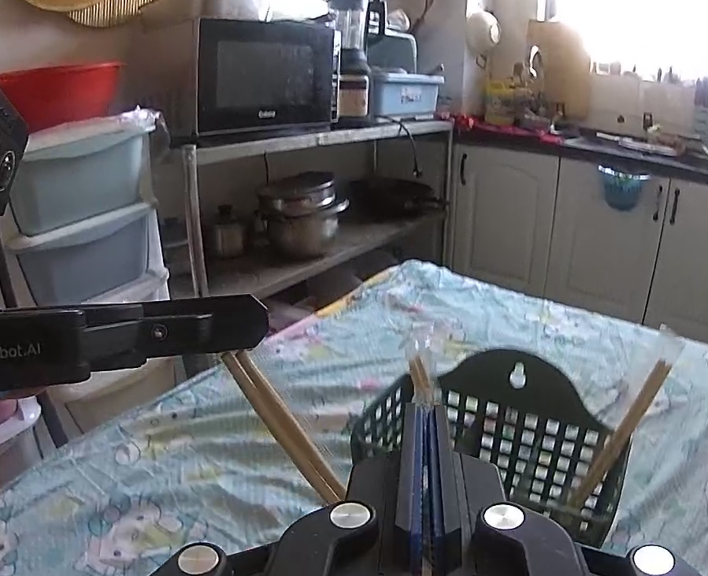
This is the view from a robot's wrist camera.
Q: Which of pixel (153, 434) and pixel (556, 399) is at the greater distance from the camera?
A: pixel (153, 434)
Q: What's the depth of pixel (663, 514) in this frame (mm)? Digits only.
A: 325
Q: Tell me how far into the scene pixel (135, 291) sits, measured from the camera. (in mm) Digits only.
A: 941
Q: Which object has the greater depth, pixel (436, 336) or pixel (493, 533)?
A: pixel (436, 336)
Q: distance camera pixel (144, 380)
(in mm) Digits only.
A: 999
